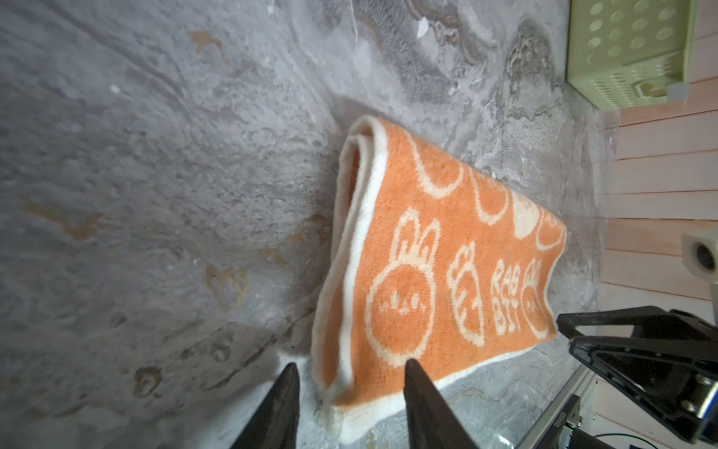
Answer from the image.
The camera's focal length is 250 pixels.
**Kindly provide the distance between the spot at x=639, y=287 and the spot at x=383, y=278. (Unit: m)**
0.736 meters or so.

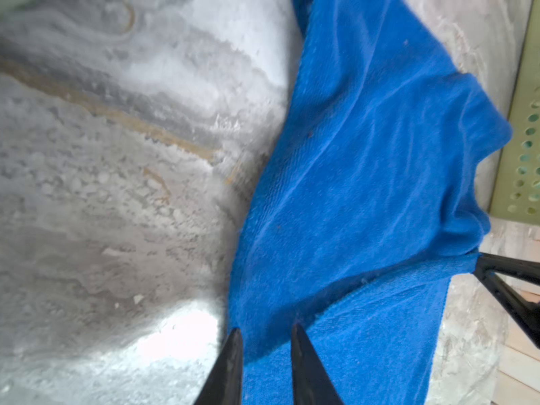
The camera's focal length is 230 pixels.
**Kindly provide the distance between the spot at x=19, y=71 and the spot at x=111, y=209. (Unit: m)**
0.045 meters or so.

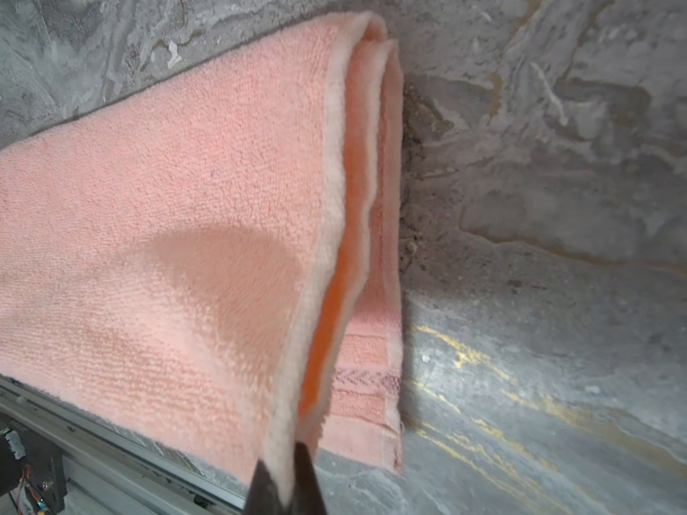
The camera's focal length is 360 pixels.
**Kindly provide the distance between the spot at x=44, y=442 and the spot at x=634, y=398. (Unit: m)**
0.487 meters or so.

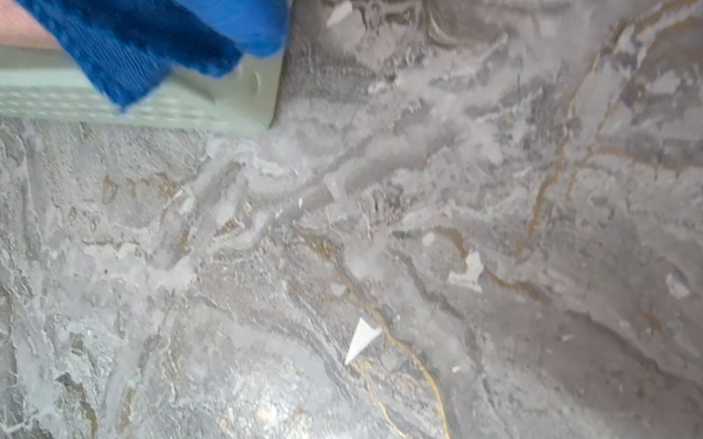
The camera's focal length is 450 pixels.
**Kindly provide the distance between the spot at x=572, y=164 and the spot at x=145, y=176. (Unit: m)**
0.201 meters or so.

